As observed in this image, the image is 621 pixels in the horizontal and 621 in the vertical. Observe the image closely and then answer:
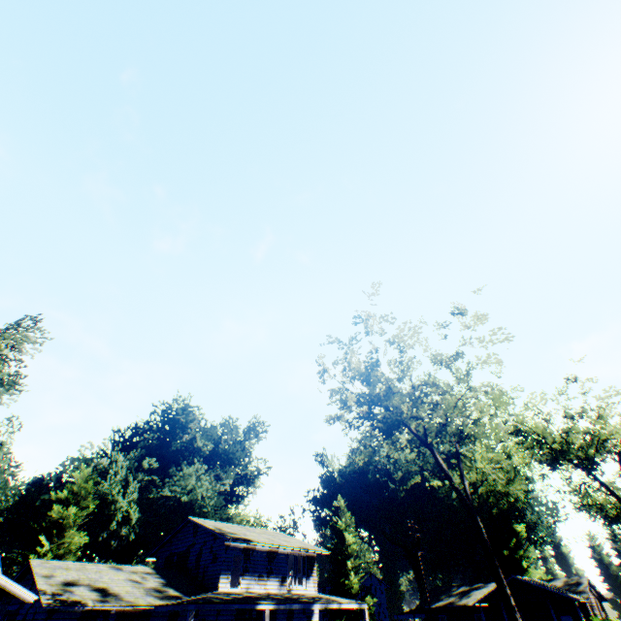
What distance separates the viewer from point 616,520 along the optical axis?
46938 mm

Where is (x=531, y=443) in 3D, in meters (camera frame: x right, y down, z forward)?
(30.53, 18.45, 42.94)

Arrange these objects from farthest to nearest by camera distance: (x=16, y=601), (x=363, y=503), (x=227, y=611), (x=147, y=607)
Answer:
(x=363, y=503)
(x=227, y=611)
(x=147, y=607)
(x=16, y=601)

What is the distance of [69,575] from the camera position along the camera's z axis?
720 inches

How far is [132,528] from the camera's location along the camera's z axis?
34531mm

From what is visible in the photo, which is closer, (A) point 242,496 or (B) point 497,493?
(B) point 497,493

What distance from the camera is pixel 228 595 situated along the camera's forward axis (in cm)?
1952

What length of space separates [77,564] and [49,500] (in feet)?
61.1

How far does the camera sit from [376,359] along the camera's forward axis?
77.7ft

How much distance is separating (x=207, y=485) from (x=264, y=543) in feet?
42.8

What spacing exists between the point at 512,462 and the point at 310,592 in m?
59.8

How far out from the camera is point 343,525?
5081cm

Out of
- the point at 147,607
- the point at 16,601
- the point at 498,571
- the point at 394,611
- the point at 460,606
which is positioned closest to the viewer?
the point at 16,601

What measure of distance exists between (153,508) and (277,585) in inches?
866

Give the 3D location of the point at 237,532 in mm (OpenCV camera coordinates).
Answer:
(-6035, 18264, 25578)

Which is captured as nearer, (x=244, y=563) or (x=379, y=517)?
(x=244, y=563)

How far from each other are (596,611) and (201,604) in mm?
48759

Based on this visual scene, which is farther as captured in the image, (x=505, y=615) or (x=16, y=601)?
(x=505, y=615)

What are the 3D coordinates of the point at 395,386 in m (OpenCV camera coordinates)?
(6.75, 6.06, 24.69)

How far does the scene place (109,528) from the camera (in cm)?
3378

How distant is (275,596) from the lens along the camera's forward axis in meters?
21.5

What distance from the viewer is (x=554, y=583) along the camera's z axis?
39.6m

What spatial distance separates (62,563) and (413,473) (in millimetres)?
63625
